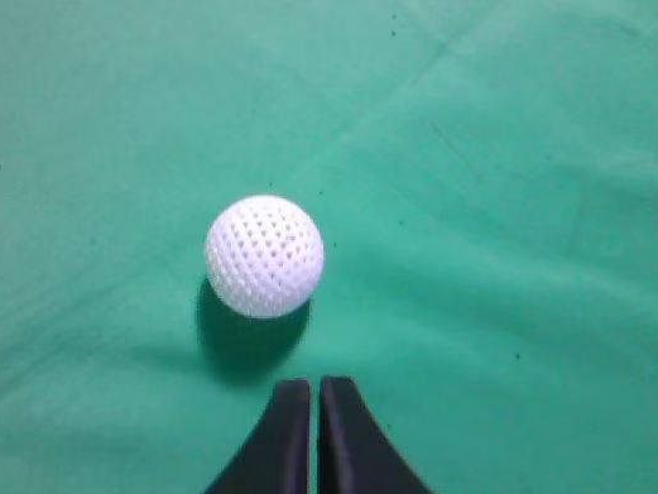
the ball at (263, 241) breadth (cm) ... 3.8
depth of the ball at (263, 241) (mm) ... 190
